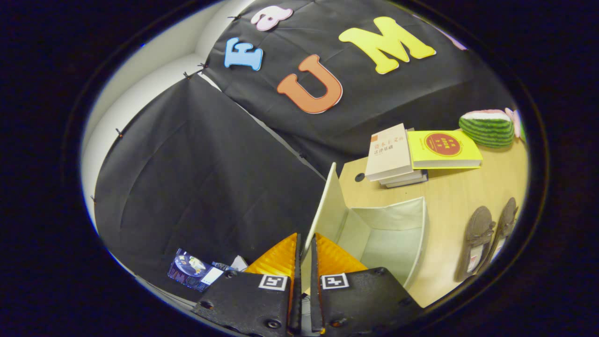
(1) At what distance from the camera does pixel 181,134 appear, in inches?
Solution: About 30.4 inches.
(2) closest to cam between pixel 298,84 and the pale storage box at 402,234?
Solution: The closer one is the pale storage box at 402,234.
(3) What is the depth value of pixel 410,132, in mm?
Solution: Depth: 453 millimeters.
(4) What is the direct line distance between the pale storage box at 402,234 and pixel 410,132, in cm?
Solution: About 40.8 centimeters.
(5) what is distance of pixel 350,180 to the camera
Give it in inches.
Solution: It's roughly 29.3 inches from the lens.
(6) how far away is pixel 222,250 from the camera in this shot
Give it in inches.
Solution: I'd say 32.0 inches.
